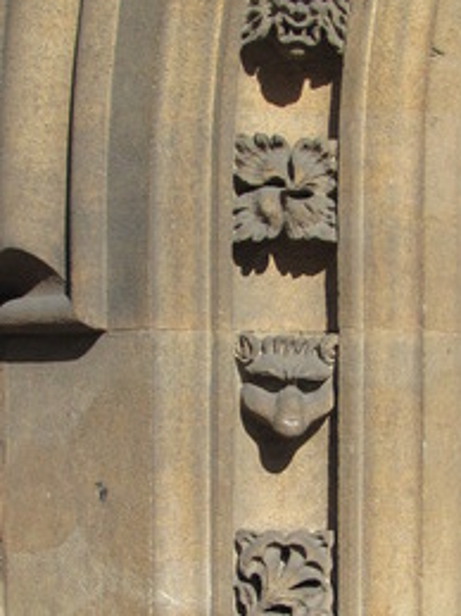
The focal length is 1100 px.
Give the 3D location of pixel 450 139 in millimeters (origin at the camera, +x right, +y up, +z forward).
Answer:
(333, 254, 1680)

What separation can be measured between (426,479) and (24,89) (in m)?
0.81

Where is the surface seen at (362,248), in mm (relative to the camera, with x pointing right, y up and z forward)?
(191, 85, 1601)

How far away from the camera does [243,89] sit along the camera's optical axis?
1.65m

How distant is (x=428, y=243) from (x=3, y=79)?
660mm

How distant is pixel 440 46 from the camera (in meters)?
1.67

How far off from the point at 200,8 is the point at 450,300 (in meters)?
0.56

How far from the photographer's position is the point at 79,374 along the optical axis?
1663 millimetres

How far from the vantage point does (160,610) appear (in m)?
1.56

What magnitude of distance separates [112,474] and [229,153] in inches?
19.5

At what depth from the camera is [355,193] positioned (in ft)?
5.27

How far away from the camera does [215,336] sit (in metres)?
1.58

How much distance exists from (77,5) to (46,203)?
11.3 inches

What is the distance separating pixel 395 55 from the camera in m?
1.64

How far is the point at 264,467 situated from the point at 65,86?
0.63m

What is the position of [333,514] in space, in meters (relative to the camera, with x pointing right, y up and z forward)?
(0.15, -0.31, 1.63)

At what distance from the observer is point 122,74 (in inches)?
63.3

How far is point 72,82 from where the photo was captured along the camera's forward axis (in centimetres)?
164
